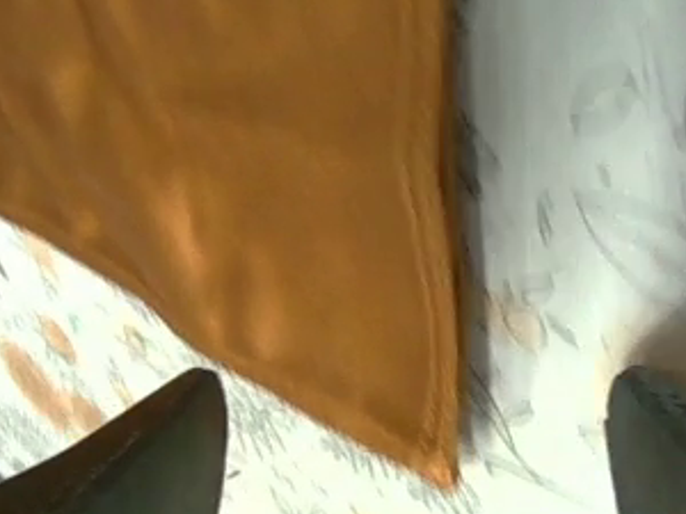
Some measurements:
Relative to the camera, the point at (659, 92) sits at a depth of 11.7 centimeters.
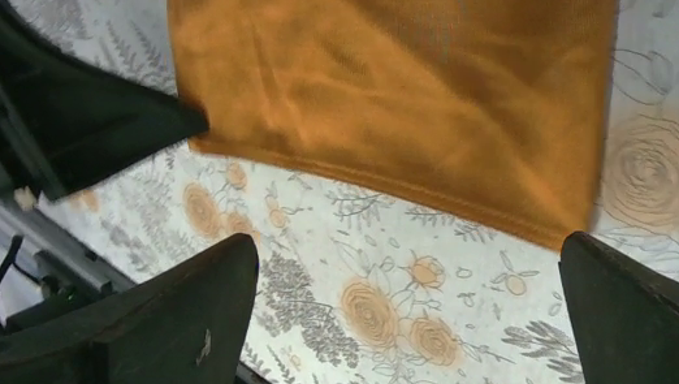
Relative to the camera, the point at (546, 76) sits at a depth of 18.8 centimeters.
